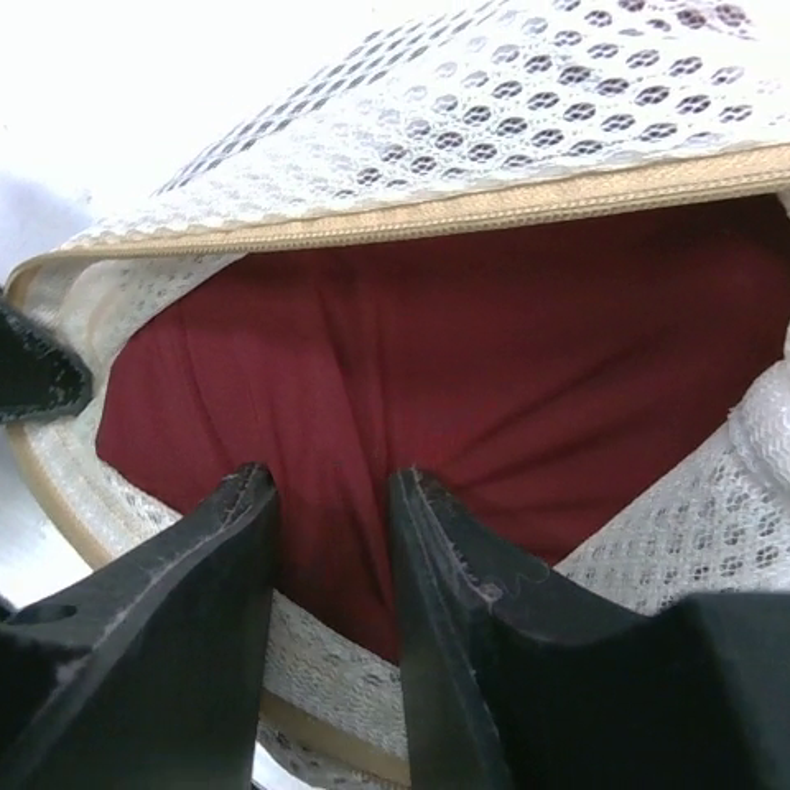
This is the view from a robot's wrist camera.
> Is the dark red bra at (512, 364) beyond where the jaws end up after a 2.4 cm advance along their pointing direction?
no
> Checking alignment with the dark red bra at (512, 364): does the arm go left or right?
Right, as far as I can tell.
